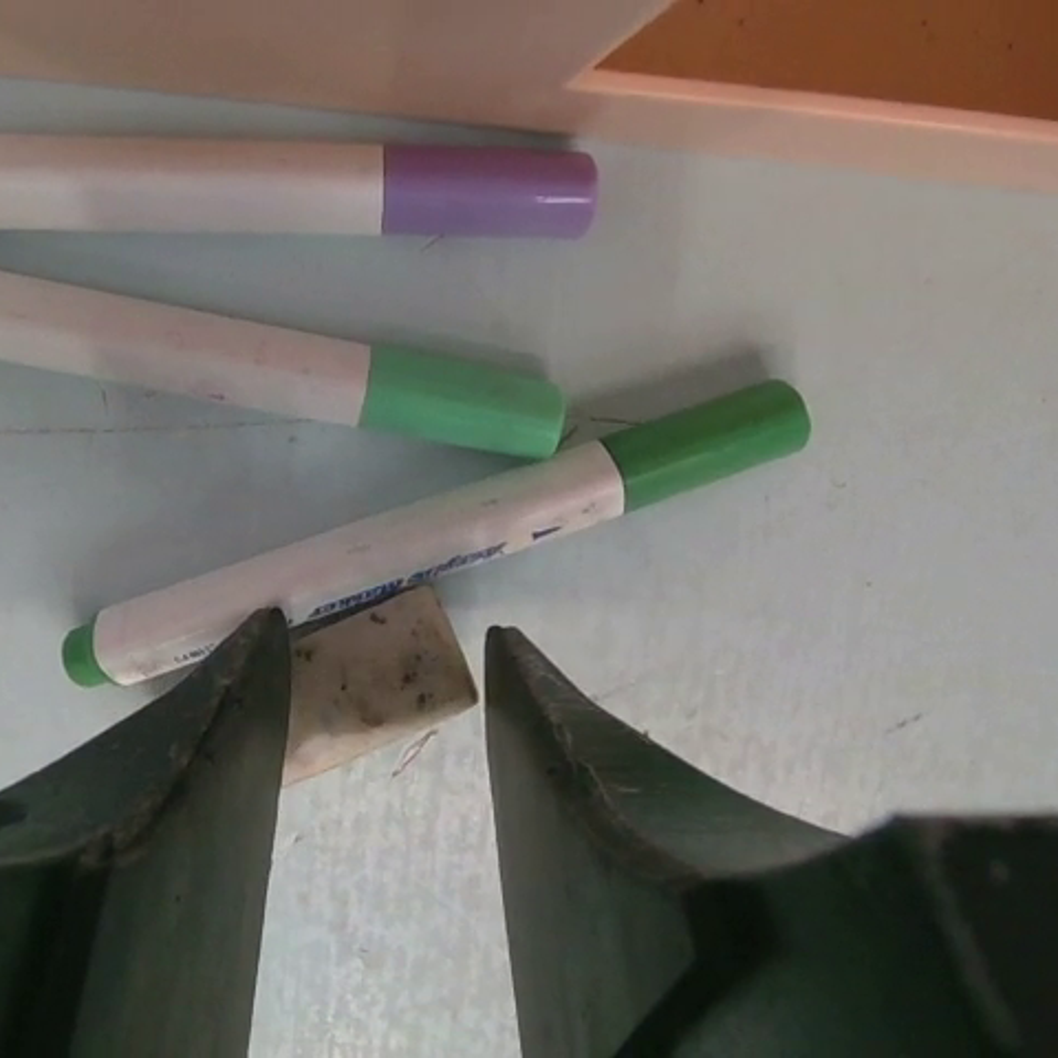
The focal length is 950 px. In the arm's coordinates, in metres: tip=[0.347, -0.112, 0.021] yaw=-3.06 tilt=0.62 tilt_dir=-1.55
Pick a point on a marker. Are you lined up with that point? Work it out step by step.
Marker: at (479, 523)
Spot straight below the gripper: (380, 644)
Error right in the image ~ 0.016 m
Error up in the image ~ 0.020 m
Image right, in the arm's axes = (cos(yaw), sin(yaw)) = (cos(-3.06), sin(-3.06)) = (-0.997, -0.082)
Image up, in the arm's axes = (-sin(yaw), cos(yaw)) = (0.082, -0.997)
Move = error right * image right + error up * image up = 0.016 * (-0.997, -0.082) + 0.020 * (0.082, -0.997) = (-0.014, -0.021) m
Goal = tip + move = (0.347, -0.112) + (-0.014, -0.021) = (0.333, -0.133) m
Distance to move = sqrt((-0.014)**2 + (-0.021)**2) = 0.025 m
Lined up (within 0.02 m)? 0.025 >= 0.02, so no
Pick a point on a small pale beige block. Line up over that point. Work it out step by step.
Small pale beige block: at (382, 682)
Spot straight below the gripper: (380, 644)
Error right in the image ~ 0.001 m
Error up in the image ~ -0.005 m
Image right, in the arm's axes = (cos(yaw), sin(yaw)) = (cos(-3.06), sin(-3.06)) = (-0.997, -0.082)
Image up, in the arm's axes = (-sin(yaw), cos(yaw)) = (0.082, -0.997)
Move = error right * image right + error up * image up = 0.001 * (-0.997, -0.082) + (-0.005) * (0.082, -0.997) = (-0.001, 0.005) m
Goal = tip + move = (0.347, -0.112) + (-0.001, 0.005) = (0.346, -0.107) m
Distance to move = sqrt((-0.001)**2 + 0.005**2) = 0.005 m
Already lined up (within 0.02 m)? 0.005 < 0.02, so yes
